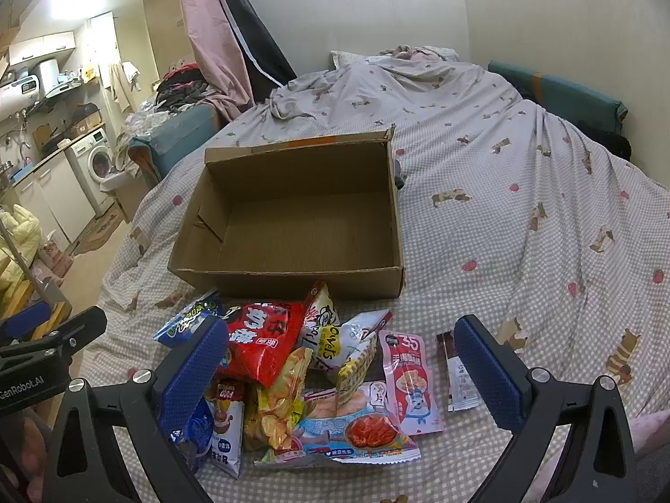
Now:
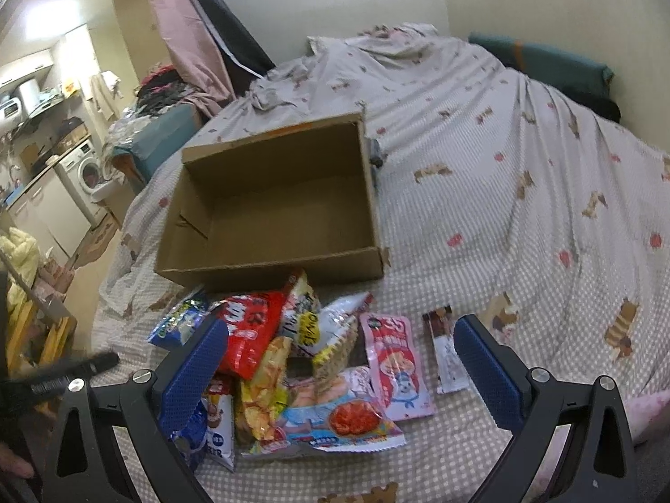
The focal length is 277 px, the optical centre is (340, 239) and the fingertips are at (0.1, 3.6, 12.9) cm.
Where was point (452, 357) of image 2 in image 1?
[464, 377]
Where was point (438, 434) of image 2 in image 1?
[448, 450]
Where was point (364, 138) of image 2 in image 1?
[391, 158]
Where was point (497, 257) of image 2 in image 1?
[509, 284]
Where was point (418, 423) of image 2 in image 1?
[428, 439]
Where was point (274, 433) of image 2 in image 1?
[291, 443]
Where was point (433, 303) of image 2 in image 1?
[448, 324]
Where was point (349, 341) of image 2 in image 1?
[369, 357]
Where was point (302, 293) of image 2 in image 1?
[323, 306]
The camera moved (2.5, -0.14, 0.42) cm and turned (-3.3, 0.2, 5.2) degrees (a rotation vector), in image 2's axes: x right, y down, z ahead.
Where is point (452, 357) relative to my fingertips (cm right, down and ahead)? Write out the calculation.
In image 1: (464, 377)
Lens distortion: too large to triangulate
Estimated depth ≈ 23.0 cm
Right of the camera ≈ 10.7 cm
Down from the camera ≈ 11.3 cm
From the fingertips = (right, down, depth) - fingertips = (10.7, 11.3, 23.0) - (0.1, 3.6, 12.9) = (10.6, 7.7, 10.1) cm
Between the fingers? no
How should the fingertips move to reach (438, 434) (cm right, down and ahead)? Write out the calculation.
In image 1: (448, 450)
Lens distortion: too large to triangulate
Estimated depth ≈ 18.3 cm
Right of the camera ≈ 8.5 cm
Down from the camera ≈ 16.8 cm
From the fingertips = (right, down, depth) - fingertips = (8.5, 16.8, 18.3) - (0.1, 3.6, 12.9) = (8.4, 13.2, 5.4) cm
Between the fingers? no
